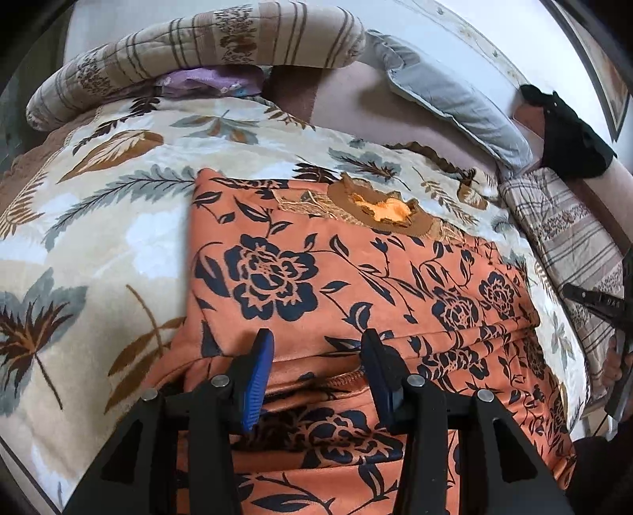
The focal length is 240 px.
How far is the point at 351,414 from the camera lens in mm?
134

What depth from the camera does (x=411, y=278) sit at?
0.709 ft

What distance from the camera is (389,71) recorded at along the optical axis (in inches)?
14.11

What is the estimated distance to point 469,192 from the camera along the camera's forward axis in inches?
20.39

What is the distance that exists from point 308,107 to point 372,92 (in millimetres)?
154

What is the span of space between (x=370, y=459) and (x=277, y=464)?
4.9 centimetres

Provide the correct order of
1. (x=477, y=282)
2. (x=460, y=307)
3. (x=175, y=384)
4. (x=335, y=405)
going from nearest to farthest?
(x=175, y=384) → (x=335, y=405) → (x=460, y=307) → (x=477, y=282)

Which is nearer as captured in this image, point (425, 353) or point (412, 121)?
point (425, 353)

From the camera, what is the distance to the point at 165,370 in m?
0.103

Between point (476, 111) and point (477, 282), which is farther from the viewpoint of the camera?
point (476, 111)

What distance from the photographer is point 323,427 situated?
0.123 meters

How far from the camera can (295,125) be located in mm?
409

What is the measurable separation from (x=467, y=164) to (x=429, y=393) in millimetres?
699

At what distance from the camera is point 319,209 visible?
0.839ft

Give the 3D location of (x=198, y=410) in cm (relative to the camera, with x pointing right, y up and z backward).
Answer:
(-3.7, -4.3, -6.0)

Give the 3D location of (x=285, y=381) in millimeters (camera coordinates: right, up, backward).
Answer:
(-15, -56, -115)

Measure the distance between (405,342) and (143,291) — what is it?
7.41 inches

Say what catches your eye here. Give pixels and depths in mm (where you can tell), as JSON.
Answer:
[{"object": "striped bolster", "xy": [198, 44]}, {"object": "striped folded blanket", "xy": [574, 242]}, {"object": "leaf-patterned blanket", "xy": [99, 238]}, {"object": "purple cloth", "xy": [206, 79], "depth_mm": 297}, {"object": "orange garment", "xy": [356, 277], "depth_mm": 185}, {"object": "grey pillow", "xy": [447, 103], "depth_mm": 396}]
